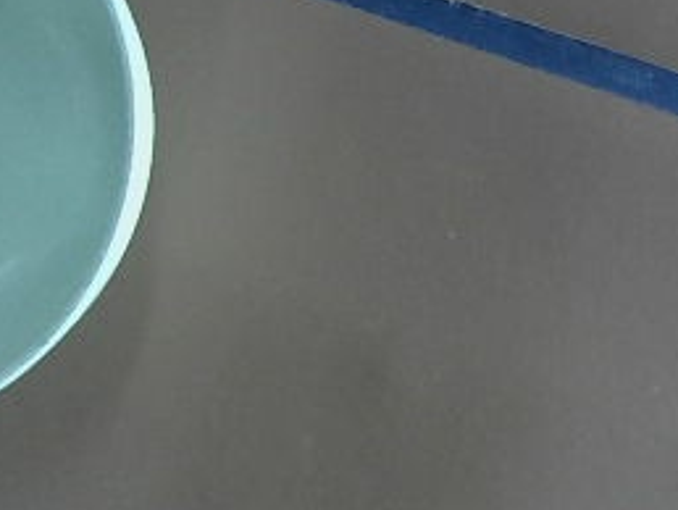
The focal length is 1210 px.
(1) Estimate how far from the lens point [637, 198] is.
a. 29 cm b. 14 cm
Solution: a. 29 cm
(2) Checking: how far is point [363, 193] from my camera right now?
a. 30 cm b. 55 cm
Solution: a. 30 cm
(3) Checking: how far is point [337, 400] from my camera right now?
a. 17 cm b. 56 cm c. 9 cm d. 31 cm
Solution: d. 31 cm
(4) What distance separates point [597, 301] from the camera?
a. 81 cm b. 18 cm c. 30 cm d. 49 cm
Solution: c. 30 cm
(5) Measure point [637, 198] to point [411, 253], straight line.
a. 11 cm b. 6 cm
Solution: b. 6 cm
(6) How far off is point [216, 479] from whoever took this picture?
a. 45 cm b. 32 cm c. 22 cm
Solution: b. 32 cm
